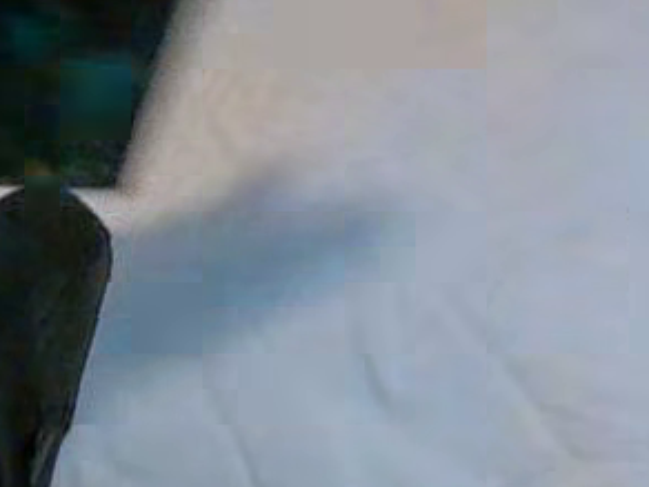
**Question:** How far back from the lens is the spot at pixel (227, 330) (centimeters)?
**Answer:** Close to 40.7 centimeters.

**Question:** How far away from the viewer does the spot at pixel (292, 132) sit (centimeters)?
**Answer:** 52.7 centimeters, roughly.

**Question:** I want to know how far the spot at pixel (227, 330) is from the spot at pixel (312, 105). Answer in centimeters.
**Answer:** roughly 18.9 centimeters

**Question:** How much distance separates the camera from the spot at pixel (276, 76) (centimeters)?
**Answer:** About 57.8 centimeters from the camera.

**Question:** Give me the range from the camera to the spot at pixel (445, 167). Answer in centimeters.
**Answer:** Roughly 48.2 centimeters.

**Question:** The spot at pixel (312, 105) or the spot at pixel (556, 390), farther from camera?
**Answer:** The more distant is the spot at pixel (312, 105).

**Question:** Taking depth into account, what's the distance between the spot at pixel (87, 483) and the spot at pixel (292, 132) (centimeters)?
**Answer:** Just about 23.1 centimeters.

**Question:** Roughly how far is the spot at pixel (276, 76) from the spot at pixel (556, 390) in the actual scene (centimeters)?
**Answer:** Around 29.9 centimeters, point to point.

